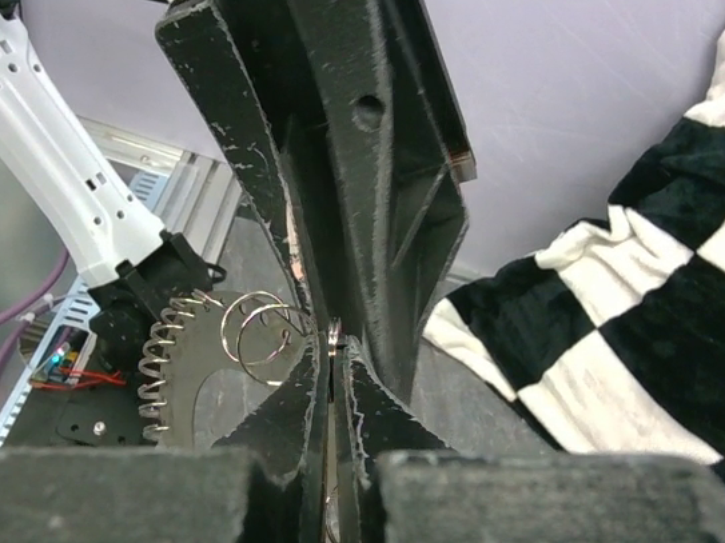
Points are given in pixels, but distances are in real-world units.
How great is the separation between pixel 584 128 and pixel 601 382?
295 mm

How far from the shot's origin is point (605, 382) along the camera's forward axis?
1.933 feet

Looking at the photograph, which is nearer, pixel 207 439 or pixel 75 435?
pixel 75 435

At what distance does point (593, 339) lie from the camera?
0.601 meters

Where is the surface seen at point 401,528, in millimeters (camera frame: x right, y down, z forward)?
(2, 15, 33)

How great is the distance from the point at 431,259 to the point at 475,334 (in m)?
0.520

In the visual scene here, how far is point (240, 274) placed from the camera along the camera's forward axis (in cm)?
65.6

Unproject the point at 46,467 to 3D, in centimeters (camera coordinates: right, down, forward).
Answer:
(-1.9, 1.2, 3.3)

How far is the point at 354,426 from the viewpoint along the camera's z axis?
88mm

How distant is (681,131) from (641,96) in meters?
0.063

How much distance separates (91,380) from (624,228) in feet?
1.785

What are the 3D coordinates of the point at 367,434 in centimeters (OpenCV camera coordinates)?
(0.1, 2.4, 8.5)

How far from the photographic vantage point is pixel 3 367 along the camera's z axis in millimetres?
493

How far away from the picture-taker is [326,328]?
0.160 meters

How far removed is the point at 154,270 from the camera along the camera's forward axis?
0.443m

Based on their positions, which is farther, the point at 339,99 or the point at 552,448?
the point at 552,448

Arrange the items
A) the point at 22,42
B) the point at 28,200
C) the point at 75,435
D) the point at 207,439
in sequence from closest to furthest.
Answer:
the point at 22,42, the point at 75,435, the point at 207,439, the point at 28,200

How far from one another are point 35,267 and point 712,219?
655mm

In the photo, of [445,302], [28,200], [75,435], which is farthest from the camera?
[445,302]

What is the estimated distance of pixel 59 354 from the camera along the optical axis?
51.5cm

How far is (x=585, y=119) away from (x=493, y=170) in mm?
120

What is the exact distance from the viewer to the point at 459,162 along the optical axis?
0.665ft

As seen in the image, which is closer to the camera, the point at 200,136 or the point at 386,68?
the point at 386,68
